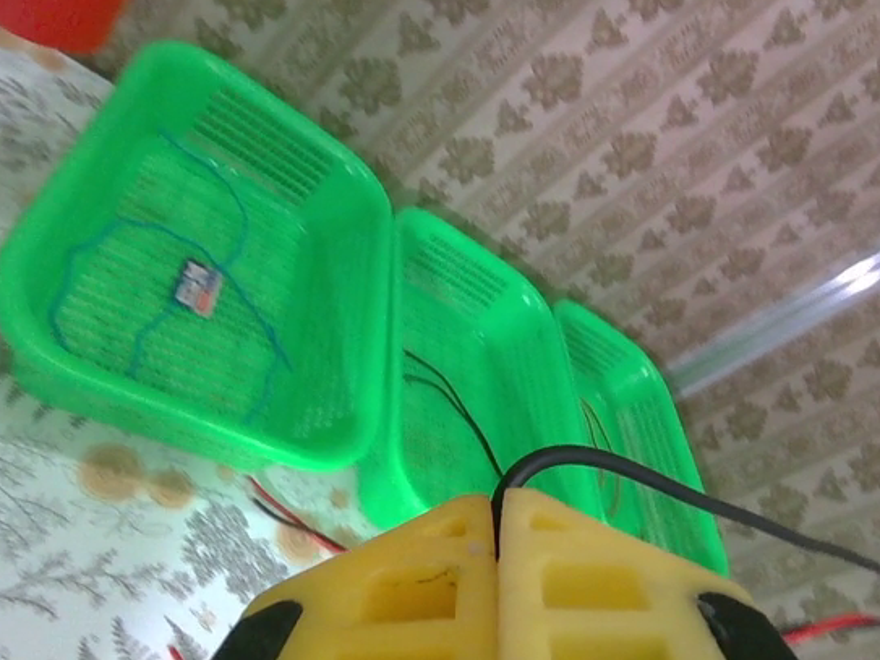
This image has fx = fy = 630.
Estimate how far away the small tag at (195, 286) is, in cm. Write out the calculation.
Physical size ≈ 3.4 cm
Opposite edges: (179, 280), (218, 296)
Apparent size = √((218 - 179)² + (296 - 280)²) = 42 px
Distance = focal length · physical size / apparent size = 630 · 3.4 / 42 = 51.0 cm
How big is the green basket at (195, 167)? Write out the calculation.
Physical size ≈ 27.0 cm
Opposite edges: (53, 176), (383, 402)
Apparent size = √((383 - 53)² + (402 - 176)²) = 400 px
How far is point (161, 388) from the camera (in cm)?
47.2
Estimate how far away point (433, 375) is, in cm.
71.9
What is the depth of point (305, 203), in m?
0.690
